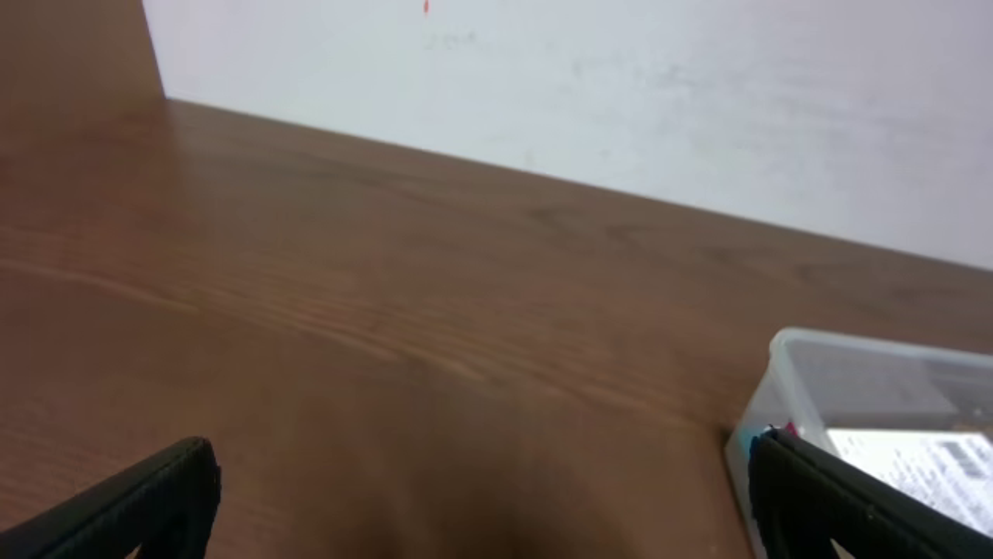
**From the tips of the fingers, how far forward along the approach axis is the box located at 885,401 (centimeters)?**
That'd be 17.6 cm.

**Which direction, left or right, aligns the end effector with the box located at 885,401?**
It's right for the box located at 885,401.

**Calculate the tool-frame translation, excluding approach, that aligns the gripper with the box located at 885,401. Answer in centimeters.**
It's 24.1 cm right and 13.3 cm down.

